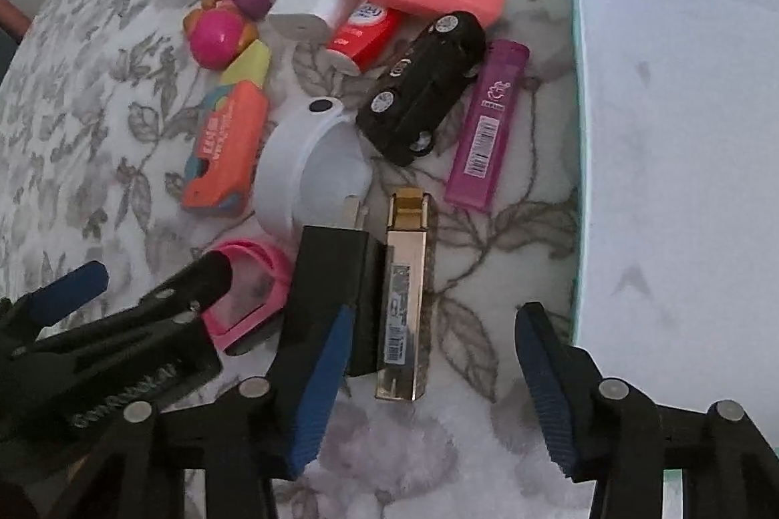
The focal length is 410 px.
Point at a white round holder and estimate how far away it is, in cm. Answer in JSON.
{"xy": [303, 165], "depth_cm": 14.4}
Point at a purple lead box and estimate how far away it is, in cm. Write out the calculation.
Location: (490, 126)
Opposite edges: (466, 118), (509, 130)
Size in the image = √((509 − 466)² + (130 − 118)²) = 45 px
True size ≈ 1.9 cm
Depth = focal length × true size / size in the image = 410 × 1.9 / 45 = 17.3 cm
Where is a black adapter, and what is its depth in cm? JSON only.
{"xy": [336, 285], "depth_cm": 13.5}
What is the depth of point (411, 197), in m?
0.16
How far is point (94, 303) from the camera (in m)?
0.20
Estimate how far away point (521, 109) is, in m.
0.18
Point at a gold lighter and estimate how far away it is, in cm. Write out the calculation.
Location: (402, 297)
Opposite edges: (400, 400), (415, 188)
Size in the image = √((415 − 400)² + (400 − 188)²) = 213 px
True size ≈ 8.0 cm
Depth = focal length × true size / size in the image = 410 × 8.0 / 213 = 15.4 cm
